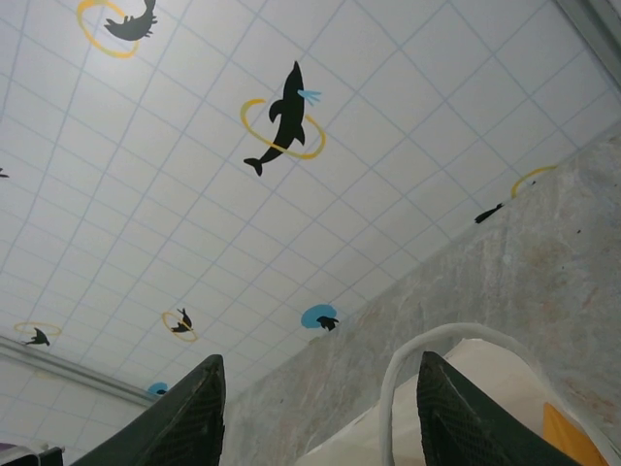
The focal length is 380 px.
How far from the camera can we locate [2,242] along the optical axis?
0.716 metres

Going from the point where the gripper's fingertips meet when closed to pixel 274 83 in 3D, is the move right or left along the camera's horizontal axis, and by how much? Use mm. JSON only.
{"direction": "left", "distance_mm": 56}

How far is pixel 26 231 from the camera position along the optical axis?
0.698m

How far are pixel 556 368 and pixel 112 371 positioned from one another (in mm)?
1000

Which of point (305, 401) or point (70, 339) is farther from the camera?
point (70, 339)

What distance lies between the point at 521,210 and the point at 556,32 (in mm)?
229

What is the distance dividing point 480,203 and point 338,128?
0.265 metres

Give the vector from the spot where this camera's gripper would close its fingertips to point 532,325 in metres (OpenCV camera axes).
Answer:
(0.256, 0.074, 0.350)

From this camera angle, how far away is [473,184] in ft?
1.943

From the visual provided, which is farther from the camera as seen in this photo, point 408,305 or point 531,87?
point 408,305

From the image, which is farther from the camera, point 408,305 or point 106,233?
point 106,233

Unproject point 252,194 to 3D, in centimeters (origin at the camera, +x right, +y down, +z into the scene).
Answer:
(-10.1, -6.4, 62.5)

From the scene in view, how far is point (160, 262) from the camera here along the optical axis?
0.731 m

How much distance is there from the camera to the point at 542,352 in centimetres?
41.8

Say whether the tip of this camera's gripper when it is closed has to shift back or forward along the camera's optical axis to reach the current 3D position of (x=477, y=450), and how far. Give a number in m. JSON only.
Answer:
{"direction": "back", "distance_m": 0.033}

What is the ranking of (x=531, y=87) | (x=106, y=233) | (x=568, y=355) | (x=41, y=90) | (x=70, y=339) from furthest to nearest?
(x=70, y=339)
(x=106, y=233)
(x=41, y=90)
(x=531, y=87)
(x=568, y=355)

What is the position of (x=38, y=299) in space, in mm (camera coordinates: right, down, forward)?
(-599, 143, 814)

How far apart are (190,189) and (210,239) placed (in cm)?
10.6

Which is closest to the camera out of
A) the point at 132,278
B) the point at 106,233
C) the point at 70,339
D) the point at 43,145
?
the point at 43,145

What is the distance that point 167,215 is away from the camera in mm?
660

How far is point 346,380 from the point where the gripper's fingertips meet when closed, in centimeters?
61.5

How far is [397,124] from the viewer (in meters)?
0.538

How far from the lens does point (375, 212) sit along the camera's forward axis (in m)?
0.635

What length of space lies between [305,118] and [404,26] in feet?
0.564

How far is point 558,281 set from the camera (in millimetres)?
447

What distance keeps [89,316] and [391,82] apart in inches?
31.30

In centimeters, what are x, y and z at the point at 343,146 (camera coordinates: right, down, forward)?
(4.3, -13.0, 56.3)
